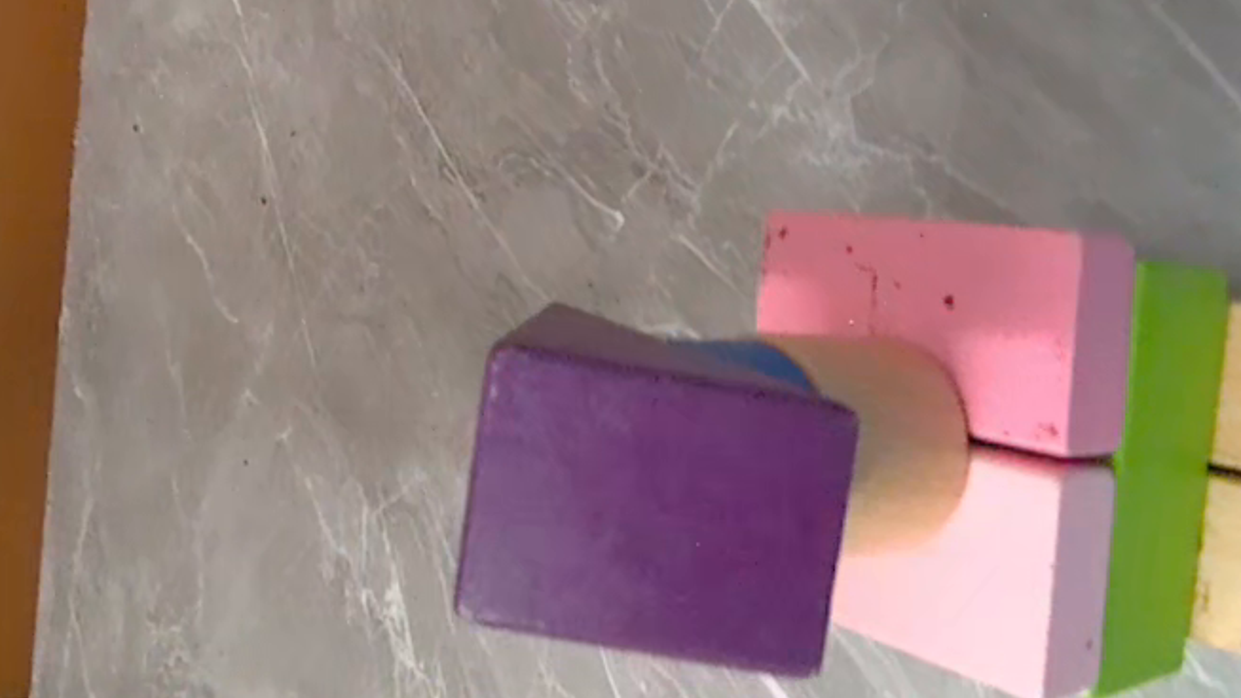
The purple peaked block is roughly 4.1 cm across.
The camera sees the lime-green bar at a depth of 19.2 cm.
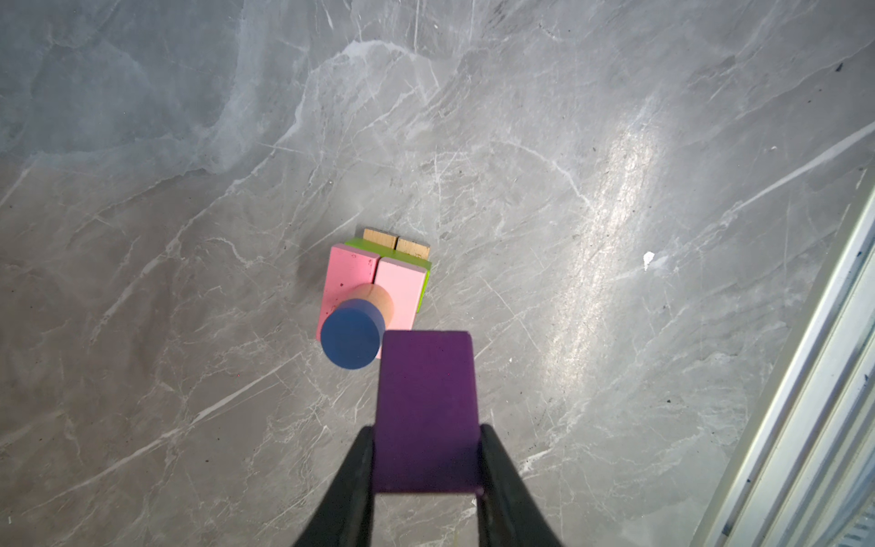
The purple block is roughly 2.9 cm across.
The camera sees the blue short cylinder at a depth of 14.9 cm.
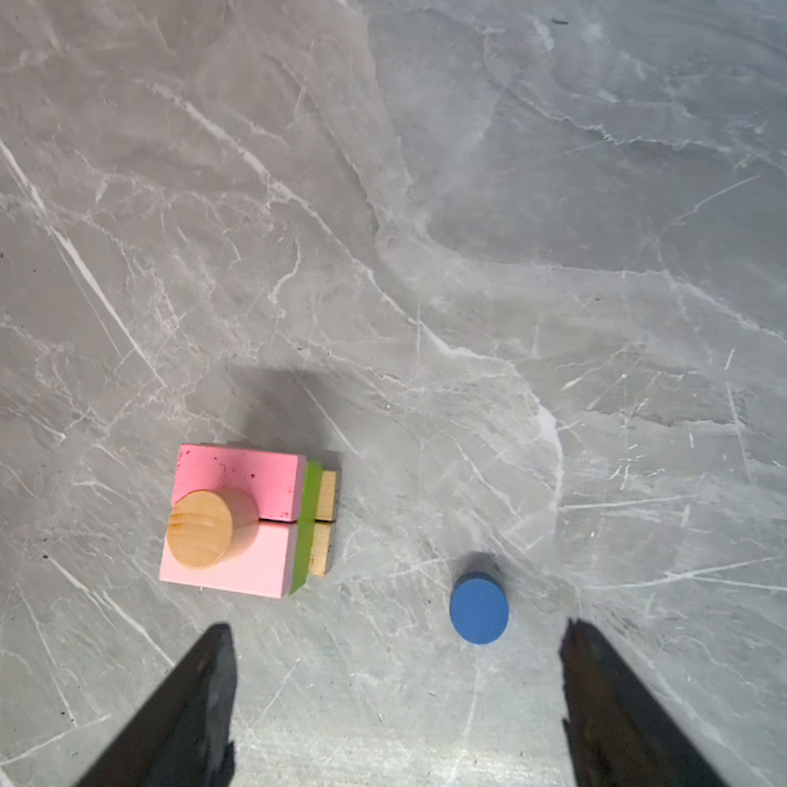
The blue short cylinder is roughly 3.0 cm across.
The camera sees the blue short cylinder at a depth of 27.5 cm.
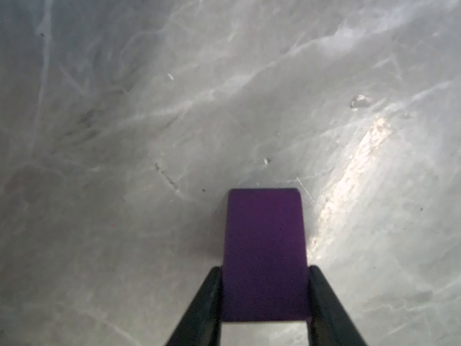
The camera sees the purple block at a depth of 8.5 cm.
